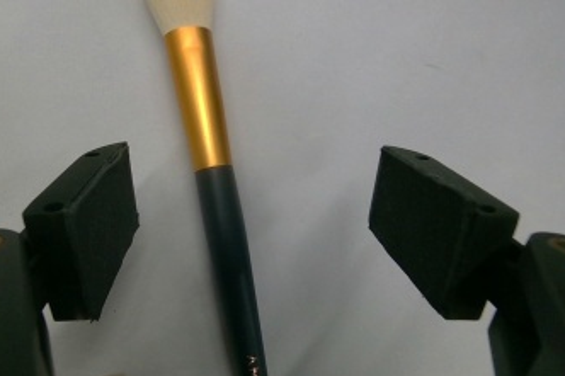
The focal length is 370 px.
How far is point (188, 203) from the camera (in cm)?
12.4
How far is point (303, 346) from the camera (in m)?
0.127
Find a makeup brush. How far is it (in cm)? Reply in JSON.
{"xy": [201, 85], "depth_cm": 11.8}
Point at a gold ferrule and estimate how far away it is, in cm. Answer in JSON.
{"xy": [189, 41], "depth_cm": 11.8}
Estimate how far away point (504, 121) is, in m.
0.148
